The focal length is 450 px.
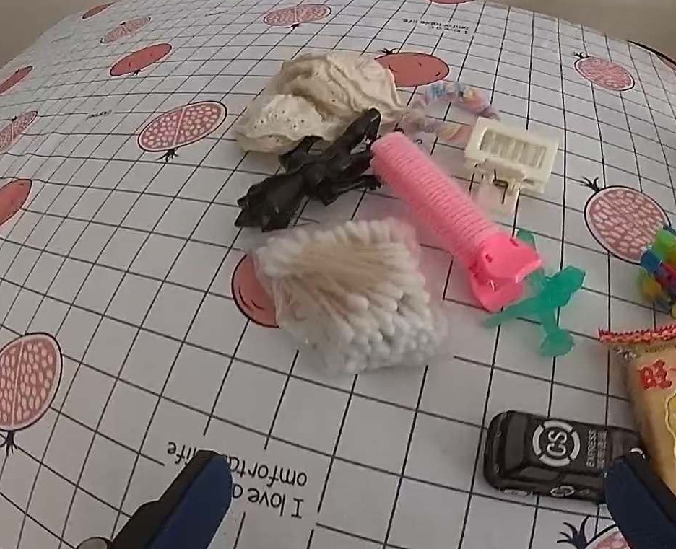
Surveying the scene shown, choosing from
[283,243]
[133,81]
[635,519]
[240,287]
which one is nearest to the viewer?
[635,519]

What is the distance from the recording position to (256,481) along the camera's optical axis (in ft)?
0.558

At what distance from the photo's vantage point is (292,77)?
0.275 m

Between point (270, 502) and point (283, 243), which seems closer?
point (270, 502)

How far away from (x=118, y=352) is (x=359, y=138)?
18.1 centimetres

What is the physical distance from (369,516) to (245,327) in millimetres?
106

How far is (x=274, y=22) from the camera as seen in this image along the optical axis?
42.7 cm

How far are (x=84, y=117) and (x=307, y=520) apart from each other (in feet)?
1.306

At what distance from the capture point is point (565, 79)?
335 millimetres

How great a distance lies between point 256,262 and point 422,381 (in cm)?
9.4

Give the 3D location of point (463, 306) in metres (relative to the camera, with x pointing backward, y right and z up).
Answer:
(-0.210, 0.061, -0.015)

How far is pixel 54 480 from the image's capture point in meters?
0.174

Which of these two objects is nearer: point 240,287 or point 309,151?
point 240,287

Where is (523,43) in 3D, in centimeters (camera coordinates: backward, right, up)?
(-37.8, 17.3, 24.1)

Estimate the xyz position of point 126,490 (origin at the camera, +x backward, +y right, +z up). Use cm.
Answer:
(-17.1, -10.2, -9.4)

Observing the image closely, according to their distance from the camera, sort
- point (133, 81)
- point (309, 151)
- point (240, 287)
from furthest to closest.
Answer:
1. point (133, 81)
2. point (309, 151)
3. point (240, 287)

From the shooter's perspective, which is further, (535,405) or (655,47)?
(655,47)

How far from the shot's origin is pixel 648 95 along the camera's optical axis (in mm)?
329

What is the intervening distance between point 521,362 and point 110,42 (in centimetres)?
60.3

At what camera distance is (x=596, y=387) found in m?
0.178

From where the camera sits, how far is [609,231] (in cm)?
23.2

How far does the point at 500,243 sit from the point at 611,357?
81 mm

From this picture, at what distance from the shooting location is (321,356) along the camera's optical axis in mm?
198
